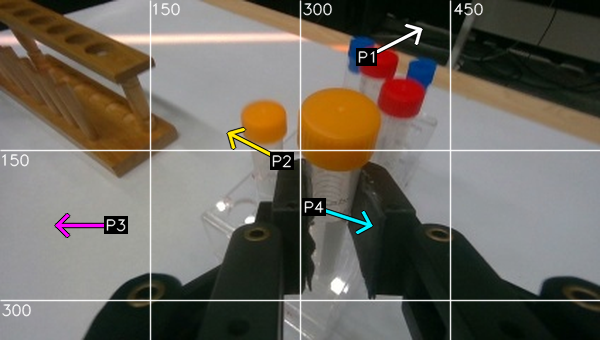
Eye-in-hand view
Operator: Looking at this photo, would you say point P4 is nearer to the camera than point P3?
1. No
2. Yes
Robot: 2
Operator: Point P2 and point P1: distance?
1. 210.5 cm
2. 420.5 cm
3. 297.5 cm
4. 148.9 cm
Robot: 1
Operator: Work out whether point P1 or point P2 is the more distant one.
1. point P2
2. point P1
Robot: 2
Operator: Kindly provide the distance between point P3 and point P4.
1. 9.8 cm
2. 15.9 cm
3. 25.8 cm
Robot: 3
